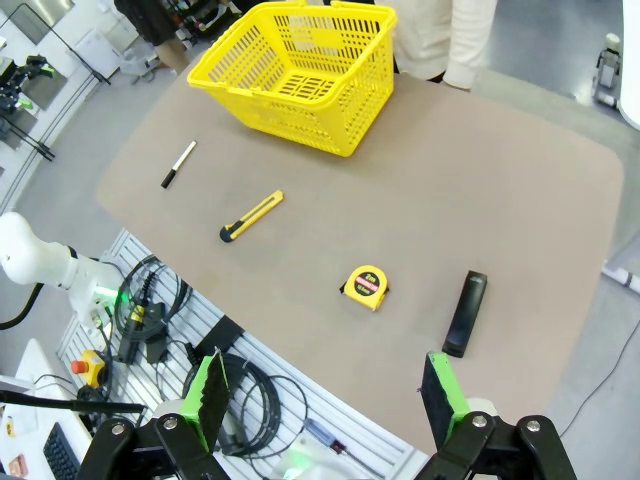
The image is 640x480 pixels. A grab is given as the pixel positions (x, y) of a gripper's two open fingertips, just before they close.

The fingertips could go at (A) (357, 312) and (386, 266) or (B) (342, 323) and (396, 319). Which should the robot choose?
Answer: A

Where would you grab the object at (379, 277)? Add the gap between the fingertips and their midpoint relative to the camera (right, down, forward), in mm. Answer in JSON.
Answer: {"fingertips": [[341, 290], [394, 285]], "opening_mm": 82, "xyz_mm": [72, 61, 551]}

